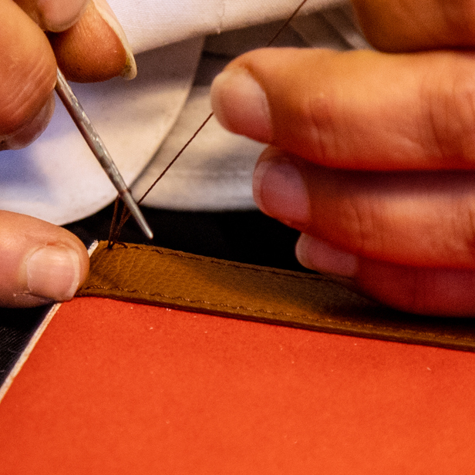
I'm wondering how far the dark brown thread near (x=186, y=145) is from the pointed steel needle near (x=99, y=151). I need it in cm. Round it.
3cm
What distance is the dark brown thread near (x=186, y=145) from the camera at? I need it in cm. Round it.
19cm
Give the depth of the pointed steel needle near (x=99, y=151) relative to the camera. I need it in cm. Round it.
17cm
